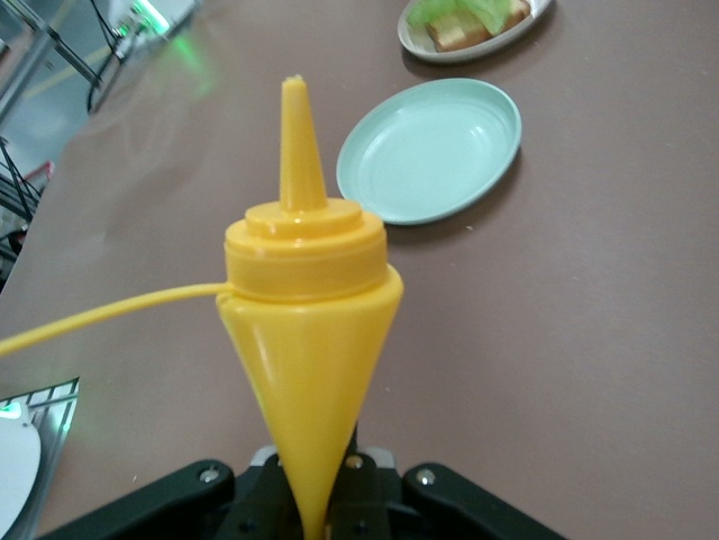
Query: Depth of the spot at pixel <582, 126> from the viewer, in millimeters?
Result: 420 mm
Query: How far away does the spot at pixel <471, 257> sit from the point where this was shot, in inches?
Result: 15.6 in
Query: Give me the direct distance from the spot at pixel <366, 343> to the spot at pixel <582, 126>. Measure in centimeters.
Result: 41.6 cm
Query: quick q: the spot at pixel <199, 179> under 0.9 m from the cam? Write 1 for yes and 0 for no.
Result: 1
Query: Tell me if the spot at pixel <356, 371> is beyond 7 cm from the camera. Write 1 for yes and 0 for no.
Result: 1
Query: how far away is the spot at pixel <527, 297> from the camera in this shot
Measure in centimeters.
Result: 35.5 cm
